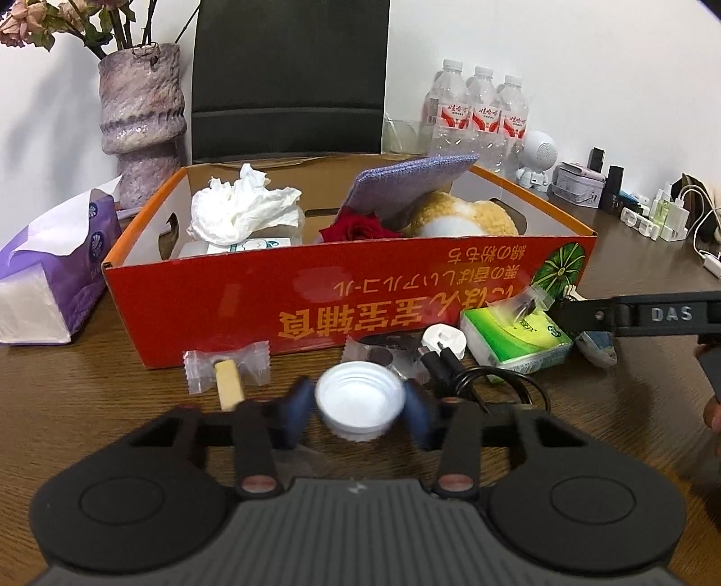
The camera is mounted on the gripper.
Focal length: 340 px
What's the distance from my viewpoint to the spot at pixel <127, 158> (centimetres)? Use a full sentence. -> The spot at pixel <127, 158> lies at roughly 35.7 cm from the camera.
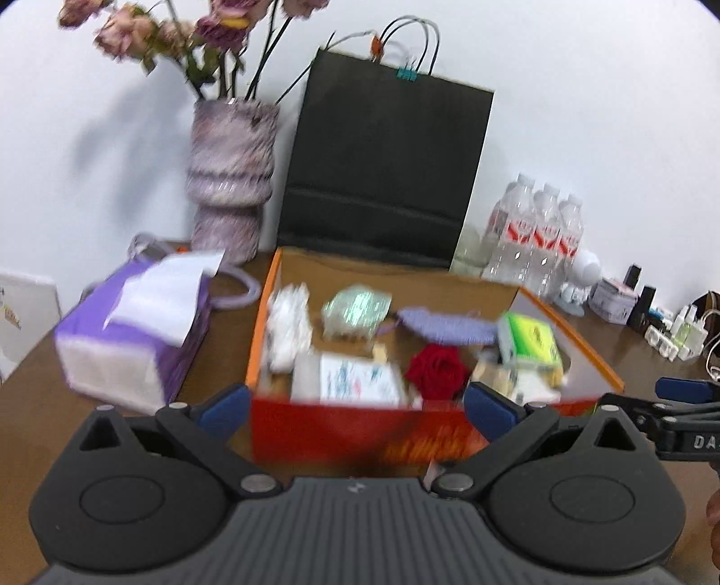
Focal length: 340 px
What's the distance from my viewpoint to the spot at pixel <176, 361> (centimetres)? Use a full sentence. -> The spot at pixel <176, 361> lies at roughly 22.9 cm from the camera.
